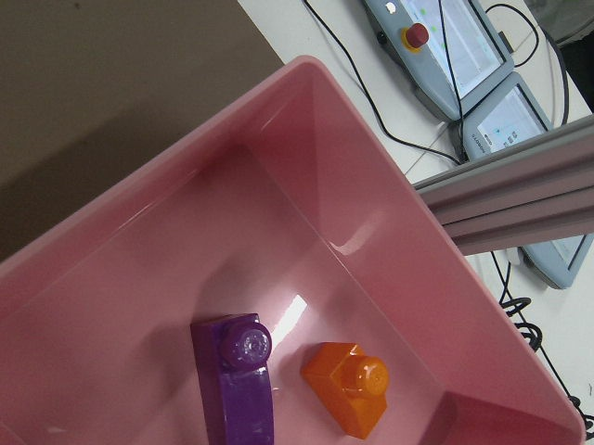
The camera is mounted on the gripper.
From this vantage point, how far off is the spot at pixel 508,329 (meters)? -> Estimated at 0.286 meters.
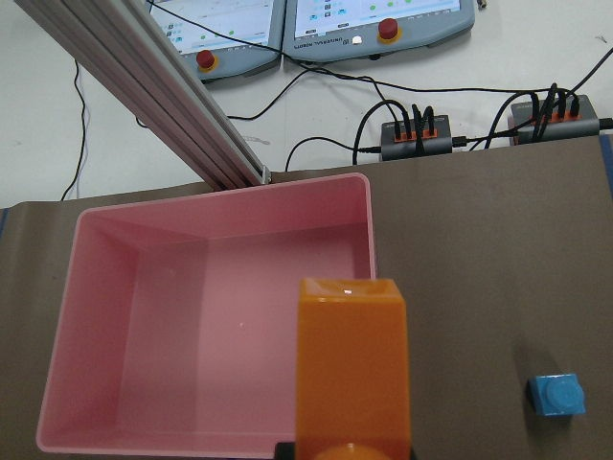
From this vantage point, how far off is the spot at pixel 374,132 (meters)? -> Estimated at 0.667 meters.
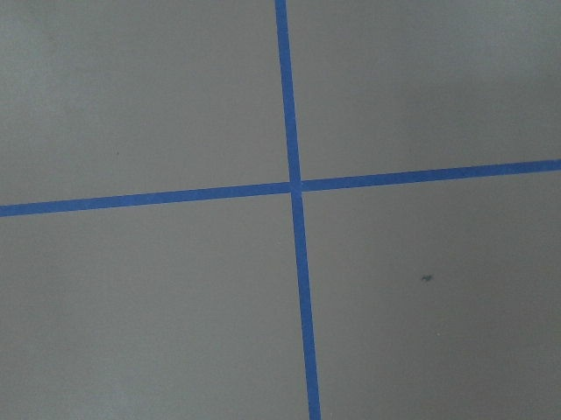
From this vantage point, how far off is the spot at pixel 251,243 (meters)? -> Estimated at 0.363 meters.
